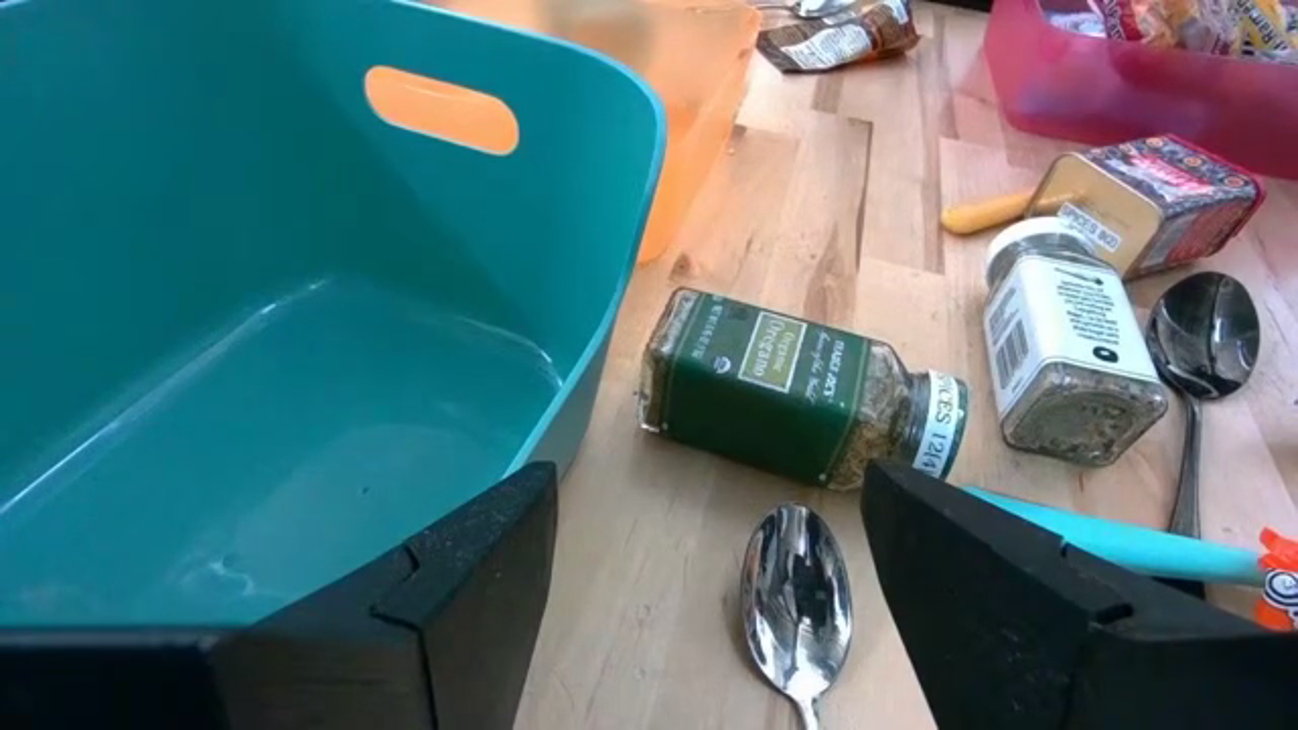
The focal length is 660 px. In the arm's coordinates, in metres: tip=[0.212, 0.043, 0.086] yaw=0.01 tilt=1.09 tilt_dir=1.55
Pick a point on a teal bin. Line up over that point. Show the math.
Teal bin: at (313, 286)
Going straight down, the gripper lands at: (663, 689)
Error right in the picture: about -0.151 m
Error up in the picture: about 0.156 m
Picture right, in the arm's axes = (cos(yaw), sin(yaw)) = (cos(0.01), sin(0.01)) = (1.000, 0.010)
Picture up, in the arm's axes = (-sin(yaw), cos(yaw)) = (-0.010, 1.000)
Move = error right * picture right + error up * picture up = -0.151 * (1.000, 0.010) + 0.156 * (-0.010, 1.000) = (-0.153, 0.154) m
New position = tip + move = (0.212, 0.043) + (-0.153, 0.154) = (0.059, 0.197) m
Distance to move = sqrt((-0.153)^2 + 0.154^2) = 0.217 m
Lined up to begin with (within 0.02 m)? 0.217 >= 0.02, so no
